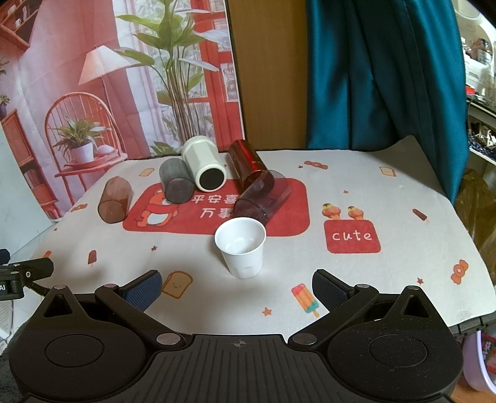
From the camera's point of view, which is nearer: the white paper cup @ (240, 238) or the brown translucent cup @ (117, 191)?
white paper cup
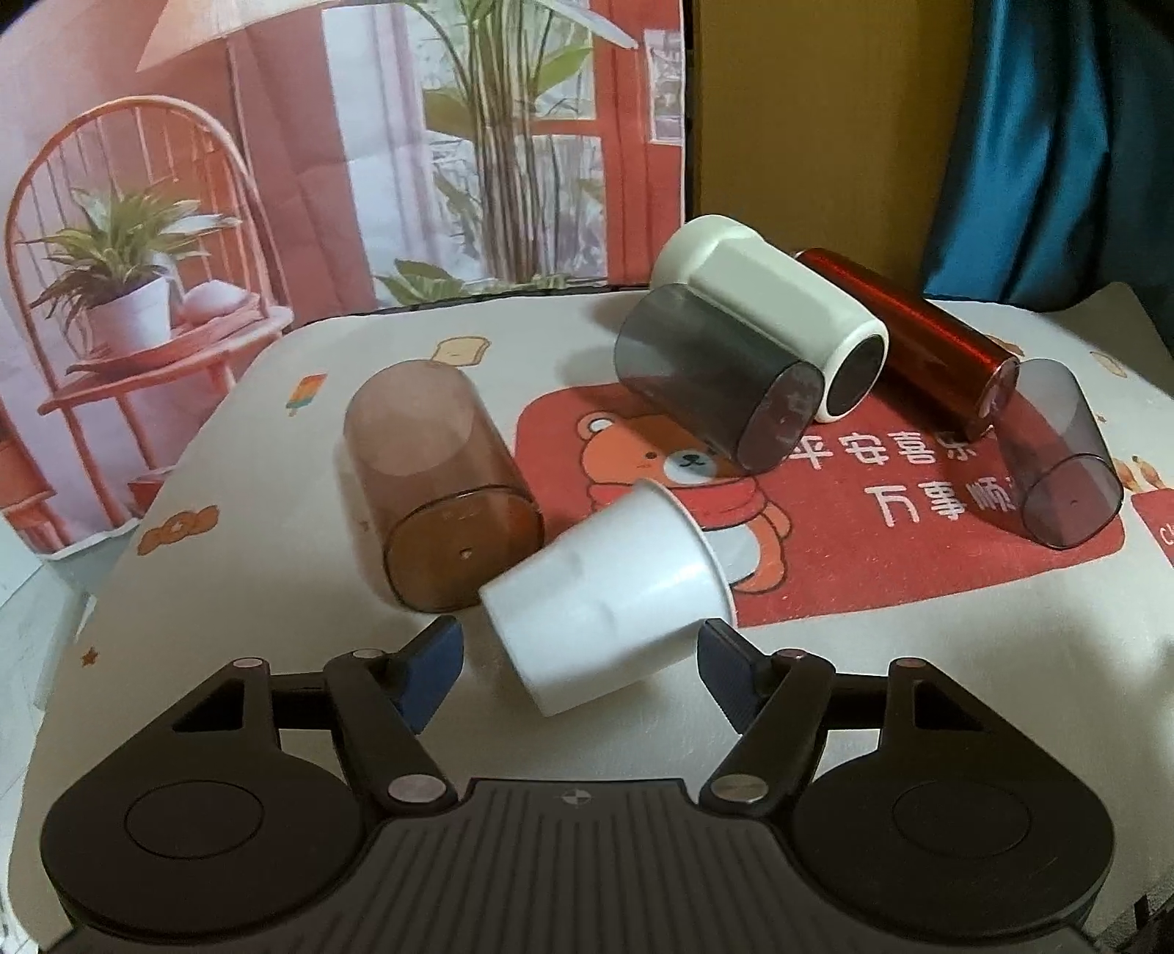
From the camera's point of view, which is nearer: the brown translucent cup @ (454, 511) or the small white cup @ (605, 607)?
small white cup
